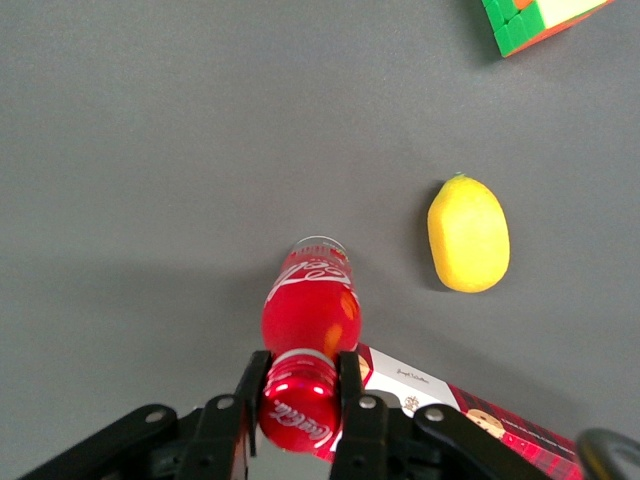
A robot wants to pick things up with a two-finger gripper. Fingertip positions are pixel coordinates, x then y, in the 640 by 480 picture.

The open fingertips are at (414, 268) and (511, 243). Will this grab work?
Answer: Yes

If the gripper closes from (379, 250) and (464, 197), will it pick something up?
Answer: No

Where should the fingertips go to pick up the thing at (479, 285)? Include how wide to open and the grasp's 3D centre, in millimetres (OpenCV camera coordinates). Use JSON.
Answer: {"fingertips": [[415, 253], [499, 198]], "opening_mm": 73, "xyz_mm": [98, -10, 284]}

